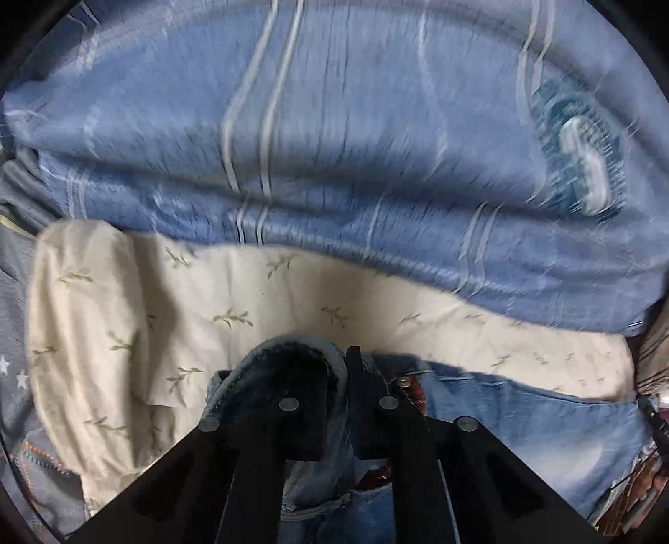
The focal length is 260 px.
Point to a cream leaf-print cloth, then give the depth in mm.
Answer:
[251, 292], 151 mm

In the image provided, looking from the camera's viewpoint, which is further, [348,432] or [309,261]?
[309,261]

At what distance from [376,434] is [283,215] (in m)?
0.128

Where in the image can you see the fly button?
(404, 380)

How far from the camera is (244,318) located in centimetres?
14.8

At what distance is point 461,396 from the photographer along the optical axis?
0.153 metres

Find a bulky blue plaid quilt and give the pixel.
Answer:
(335,146)

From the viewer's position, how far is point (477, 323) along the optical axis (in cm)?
17.8

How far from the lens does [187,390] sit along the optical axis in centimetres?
13.6

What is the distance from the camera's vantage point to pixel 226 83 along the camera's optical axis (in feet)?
0.257

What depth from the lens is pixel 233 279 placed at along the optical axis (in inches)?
5.80

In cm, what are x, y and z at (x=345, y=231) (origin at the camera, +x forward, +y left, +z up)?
(15.8, -0.8, 3.5)

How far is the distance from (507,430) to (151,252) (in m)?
0.277

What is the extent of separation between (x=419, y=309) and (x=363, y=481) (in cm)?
12.1

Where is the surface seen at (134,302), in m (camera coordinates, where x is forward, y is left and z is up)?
(0.120, 0.120, -0.009)

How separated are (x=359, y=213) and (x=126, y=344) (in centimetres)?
16.3

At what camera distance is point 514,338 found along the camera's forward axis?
17.9cm

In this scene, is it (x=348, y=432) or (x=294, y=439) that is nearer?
(x=294, y=439)

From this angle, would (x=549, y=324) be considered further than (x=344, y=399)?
Yes

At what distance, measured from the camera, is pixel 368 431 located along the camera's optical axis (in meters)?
0.063
